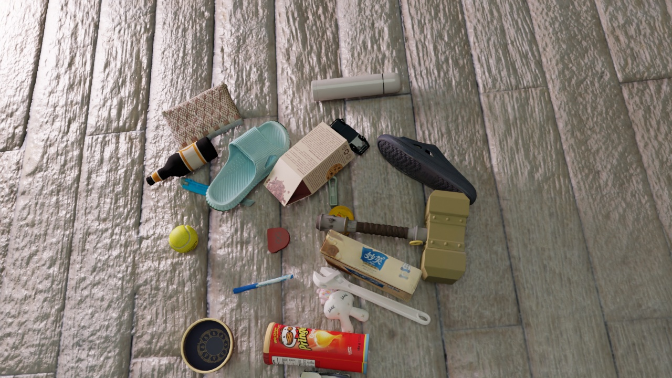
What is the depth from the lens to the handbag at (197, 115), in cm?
124.7
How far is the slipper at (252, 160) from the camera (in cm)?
117.5
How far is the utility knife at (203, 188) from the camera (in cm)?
119.2
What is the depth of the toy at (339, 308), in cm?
106.3
